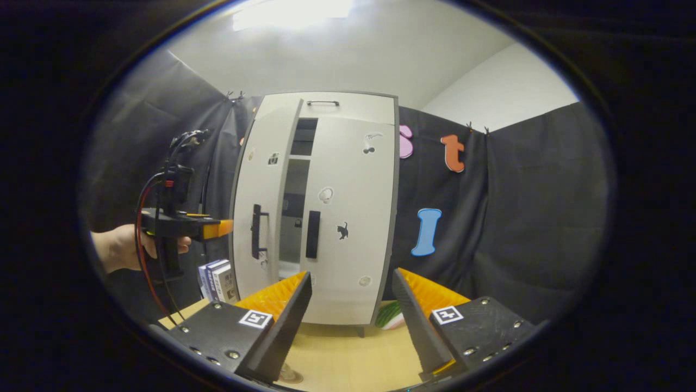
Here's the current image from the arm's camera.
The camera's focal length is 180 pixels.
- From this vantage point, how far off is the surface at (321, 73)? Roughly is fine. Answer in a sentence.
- In this image, the depth of the surface at (321, 73) is roughly 160 cm.
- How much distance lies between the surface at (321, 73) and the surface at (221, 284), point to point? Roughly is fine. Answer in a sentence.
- The real-world distance between the surface at (321, 73) and the surface at (221, 284) is approximately 241 cm.
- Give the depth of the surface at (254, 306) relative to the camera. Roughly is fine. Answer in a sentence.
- The camera sees the surface at (254, 306) at a depth of 8 cm.
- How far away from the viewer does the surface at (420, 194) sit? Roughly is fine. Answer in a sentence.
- In camera coordinates, the surface at (420, 194) has a depth of 91 cm.
